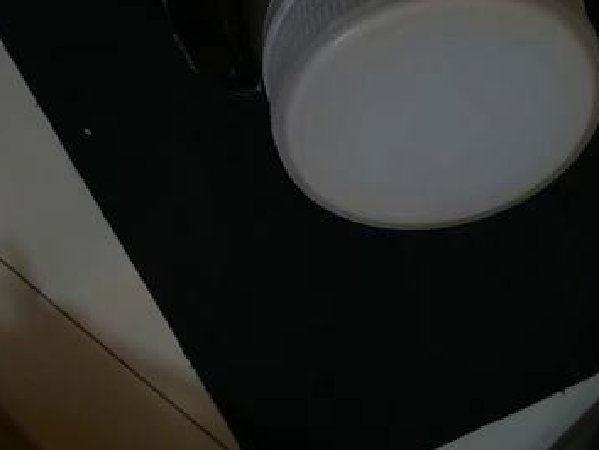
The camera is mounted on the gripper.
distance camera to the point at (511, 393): 71.4 centimeters
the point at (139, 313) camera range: 81.6 centimeters
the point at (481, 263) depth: 69.1 centimeters
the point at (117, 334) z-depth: 82.9 centimeters
